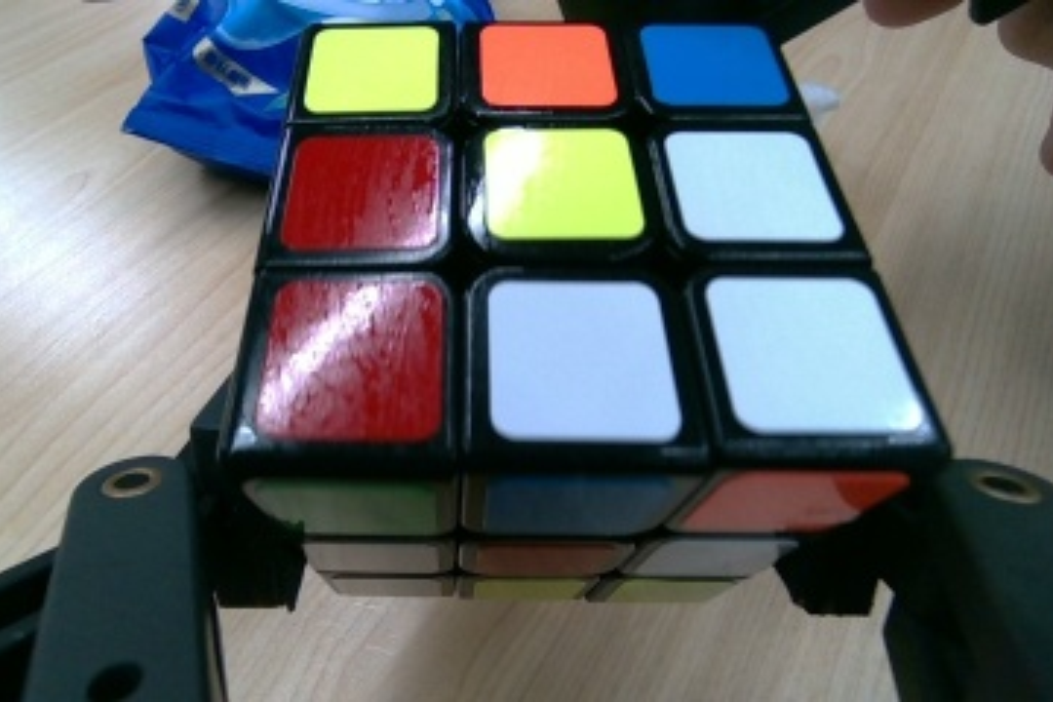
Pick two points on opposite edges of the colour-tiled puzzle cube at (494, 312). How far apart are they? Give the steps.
True size ≈ 6.0 cm
Opposite edges: (250, 312), (890, 312)
Size in the image = 890 - 250 = 640 px
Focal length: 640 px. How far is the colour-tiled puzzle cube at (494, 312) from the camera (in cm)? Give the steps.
Distance from the camera = focal length × true size / size in the image = 640 × 6.0 / 640 = 6.0 cm
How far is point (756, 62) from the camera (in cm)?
7.3
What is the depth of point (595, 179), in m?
0.065
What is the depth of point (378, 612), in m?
0.140
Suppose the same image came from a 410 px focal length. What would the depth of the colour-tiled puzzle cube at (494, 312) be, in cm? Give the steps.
Distance from the camera = focal length × true size / size in the image = 410 × 6.0 / 640 = 3.8 cm
